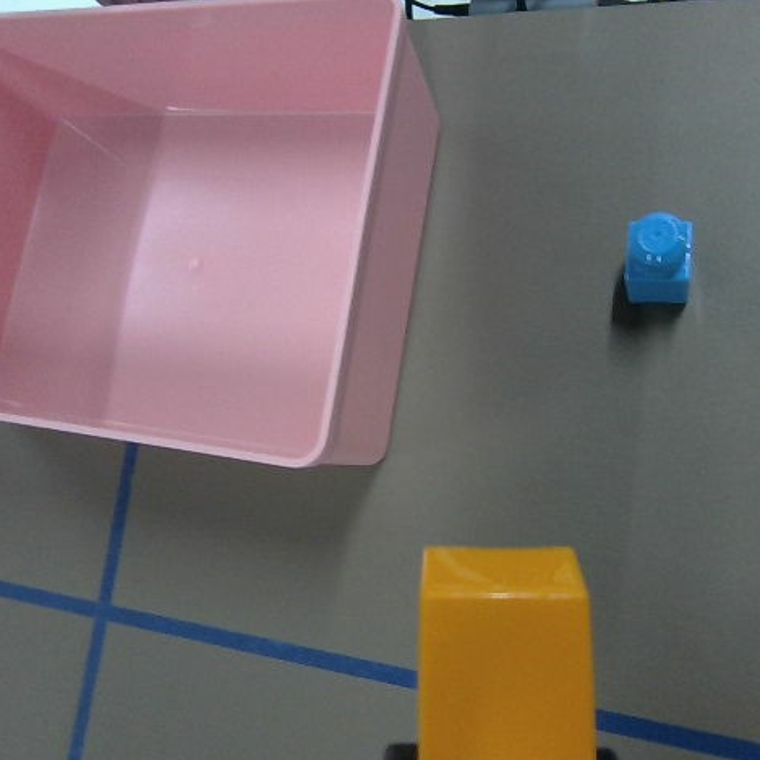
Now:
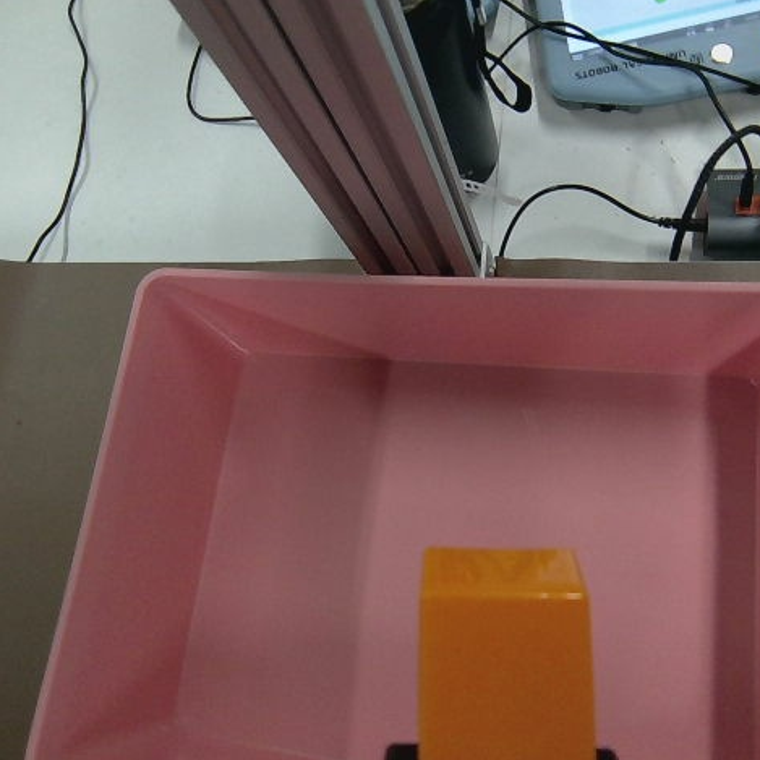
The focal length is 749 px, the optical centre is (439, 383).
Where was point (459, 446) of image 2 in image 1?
[207, 181]
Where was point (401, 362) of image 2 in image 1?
[171, 116]
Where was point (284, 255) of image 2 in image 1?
hidden
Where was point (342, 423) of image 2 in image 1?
[123, 169]
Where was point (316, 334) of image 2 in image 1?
[91, 87]
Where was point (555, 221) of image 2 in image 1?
hidden
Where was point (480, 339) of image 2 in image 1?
[208, 80]
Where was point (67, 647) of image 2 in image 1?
out of view
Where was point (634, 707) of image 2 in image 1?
[310, 372]
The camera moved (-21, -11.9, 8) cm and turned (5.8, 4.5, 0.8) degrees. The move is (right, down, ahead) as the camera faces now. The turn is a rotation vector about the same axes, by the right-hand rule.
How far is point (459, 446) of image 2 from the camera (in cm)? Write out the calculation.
In image 1: (207, 181)
Lens distortion: small
Without the rotation = (207, 181) rotated by (-5.8, -4.5, -0.8) degrees = (144, 260)
Shift in x = 144 - 459 = -315 px
Pixels from centre = 144 - 439 = -295 px
Depth = (focal length * move right - pixels from centre * move ahead) / shift = (749 * (-21) - (-295) * 8) / (-315) = (-15729 - (-2360)) / (-315) = -13369 / (-315) = 42.4 cm
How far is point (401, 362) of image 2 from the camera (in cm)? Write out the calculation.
In image 1: (171, 116)
Lens distortion: small
Without the rotation = (171, 116) rotated by (-5.8, -4.5, -0.8) degrees = (109, 196)
Shift in x = 109 - 401 = -292 px
Pixels from centre = 109 - 439 = -330 px
Depth = (focal length * move right - pixels from centre * move ahead) / shift = (749 * (-21) - (-330) * 8) / (-292) = (-15729 - (-2640)) / (-292) = -13089 / (-292) = 44.8 cm
